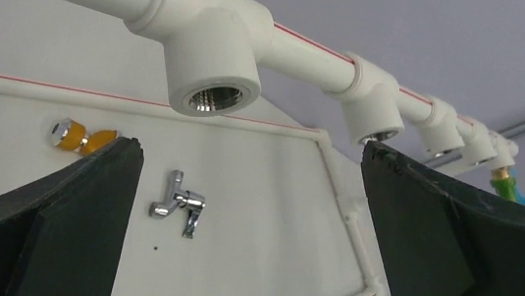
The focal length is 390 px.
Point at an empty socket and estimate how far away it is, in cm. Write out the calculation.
Pixel: (211, 97)
Edge pixels: (188, 103), (242, 95)
Size in the image = sqrt((242 - 188)^2 + (103 - 95)^2) = 55 px
True size: about 2.2 cm
Depth = focal length * true size / size in the image = 390 * 2.2 / 55 = 15.6 cm
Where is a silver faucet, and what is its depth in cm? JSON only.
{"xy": [193, 201], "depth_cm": 57.7}
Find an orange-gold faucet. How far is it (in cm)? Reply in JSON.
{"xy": [77, 136], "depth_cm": 47.8}
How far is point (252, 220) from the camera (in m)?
0.679
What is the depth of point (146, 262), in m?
0.501
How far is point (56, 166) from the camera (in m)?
0.474
